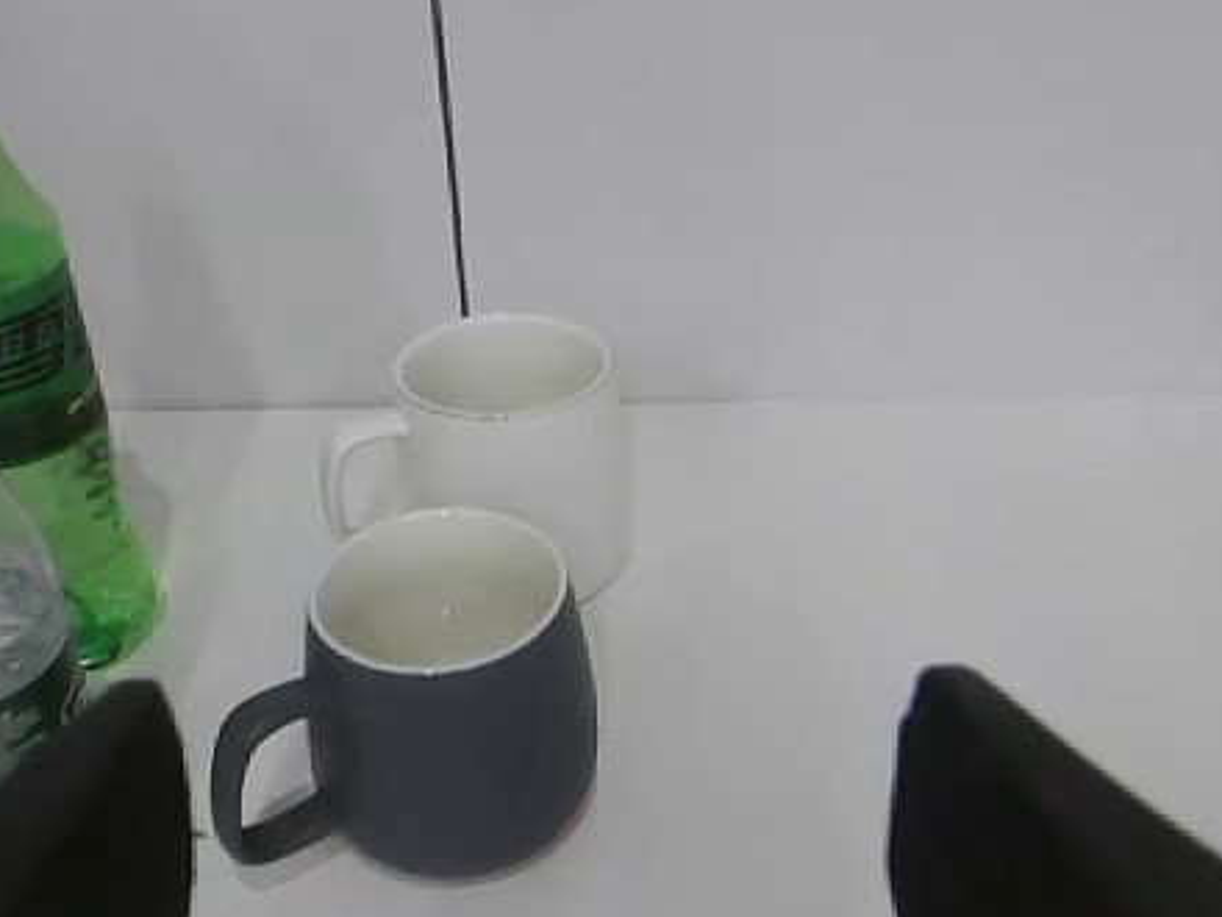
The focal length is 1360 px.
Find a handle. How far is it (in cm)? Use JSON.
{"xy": [295, 826], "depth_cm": 40.3}
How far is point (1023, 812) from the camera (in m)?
0.09
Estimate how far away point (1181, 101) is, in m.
0.55
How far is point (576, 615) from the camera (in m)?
0.41
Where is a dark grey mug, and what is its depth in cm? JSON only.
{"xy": [445, 698], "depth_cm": 36.8}
